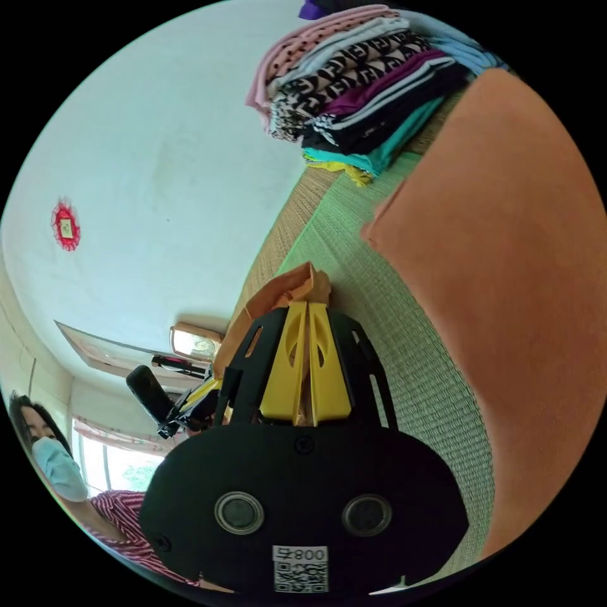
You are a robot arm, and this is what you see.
> Along the viewing direction, how far away is pixel (289,261) (millimetres)?
513 millimetres.
> For this image, is pixel (405,355) less than 300 millimetres away from the camera?
Yes.
> Guess how far pixel (380,220) is from the lens. Give it in millimetres.
183 millimetres.
> So how far is pixel (223,301) from pixel (289,261) (millimetres)?
695 millimetres.
> how about pixel (334,227), is it farther than 700 millimetres from the camera
No.
> What is the Euclidean distance between pixel (410,312) and pixel (380,220) (millimetres)?
114 millimetres.
> Is it pixel (410,312) or pixel (340,371) that's closer to the camera?
Pixel (340,371).
